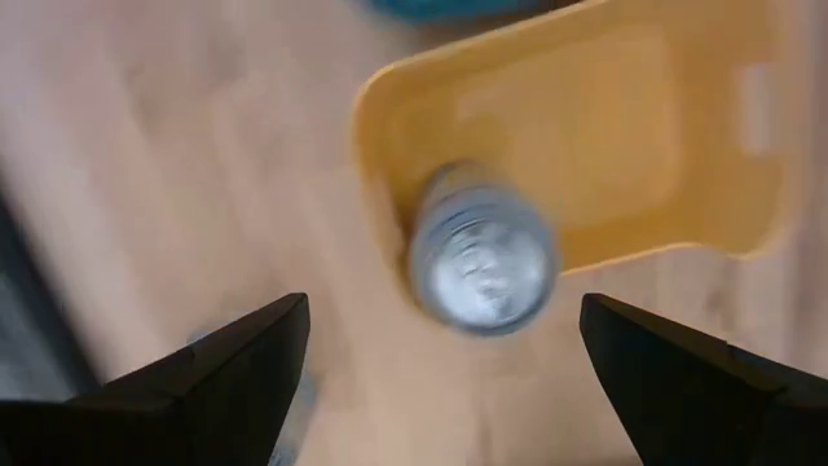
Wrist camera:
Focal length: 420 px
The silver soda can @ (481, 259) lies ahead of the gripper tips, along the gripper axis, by 61mm.
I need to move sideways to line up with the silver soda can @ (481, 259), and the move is 16mm to the right.
